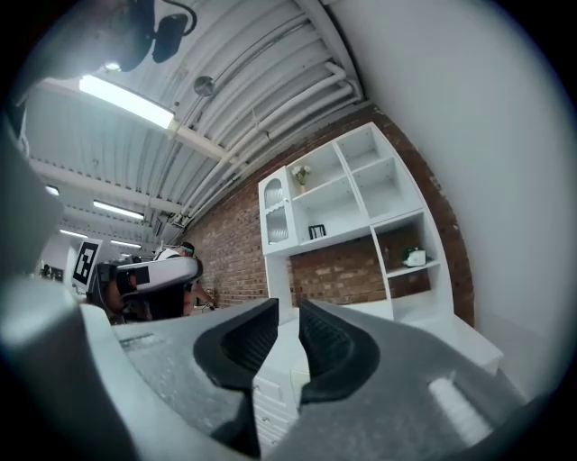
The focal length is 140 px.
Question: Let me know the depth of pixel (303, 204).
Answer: Looking through the camera, pixel (303, 204) is about 102.8 cm away.

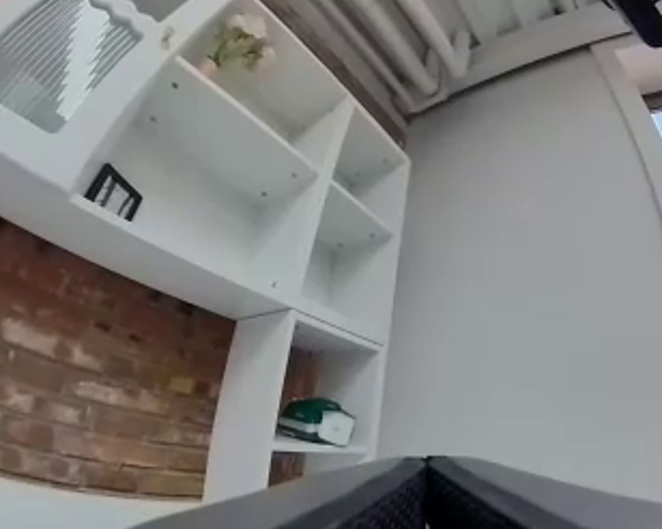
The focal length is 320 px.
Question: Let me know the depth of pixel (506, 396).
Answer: Looking through the camera, pixel (506, 396) is about 80.6 cm away.

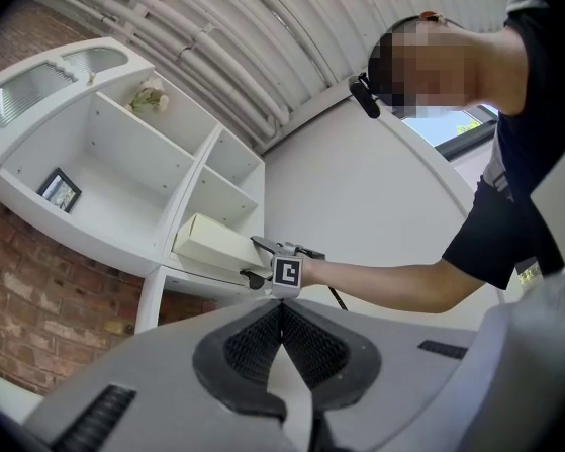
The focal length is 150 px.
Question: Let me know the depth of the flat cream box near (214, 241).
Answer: Looking through the camera, the flat cream box near (214, 241) is about 29.4 cm away.

